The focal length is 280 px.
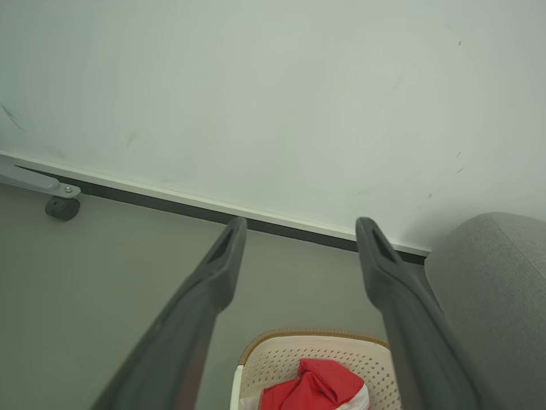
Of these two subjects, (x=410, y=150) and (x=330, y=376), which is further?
(x=410, y=150)

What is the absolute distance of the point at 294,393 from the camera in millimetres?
418

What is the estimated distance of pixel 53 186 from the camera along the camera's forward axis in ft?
2.08

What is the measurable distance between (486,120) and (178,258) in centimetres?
78.4

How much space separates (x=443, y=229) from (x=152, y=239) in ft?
2.64

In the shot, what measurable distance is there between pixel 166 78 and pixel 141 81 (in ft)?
0.17

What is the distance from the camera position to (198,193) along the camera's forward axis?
0.73m

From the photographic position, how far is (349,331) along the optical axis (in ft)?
2.03

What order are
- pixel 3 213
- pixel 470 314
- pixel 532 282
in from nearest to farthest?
pixel 532 282, pixel 470 314, pixel 3 213

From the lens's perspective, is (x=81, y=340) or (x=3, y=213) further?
(x=3, y=213)

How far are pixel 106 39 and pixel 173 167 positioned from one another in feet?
0.90

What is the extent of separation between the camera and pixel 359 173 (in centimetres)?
67.8

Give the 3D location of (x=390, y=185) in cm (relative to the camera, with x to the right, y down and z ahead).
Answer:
(30.7, -5.0, 69.4)

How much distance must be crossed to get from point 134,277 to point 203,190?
0.844ft

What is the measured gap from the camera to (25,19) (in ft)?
1.70

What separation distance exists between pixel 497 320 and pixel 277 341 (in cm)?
41.5

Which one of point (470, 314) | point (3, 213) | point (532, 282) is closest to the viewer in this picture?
point (532, 282)

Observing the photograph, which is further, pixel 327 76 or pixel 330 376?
pixel 327 76

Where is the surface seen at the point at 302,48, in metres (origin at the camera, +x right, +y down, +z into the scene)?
(0.057, -0.300, 0.530)

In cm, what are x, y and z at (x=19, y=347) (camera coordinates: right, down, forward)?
(-41.1, 23.0, 44.8)

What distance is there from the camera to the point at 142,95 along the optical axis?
59.4 centimetres

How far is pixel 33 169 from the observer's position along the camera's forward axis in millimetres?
687

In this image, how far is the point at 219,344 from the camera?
1.739 feet
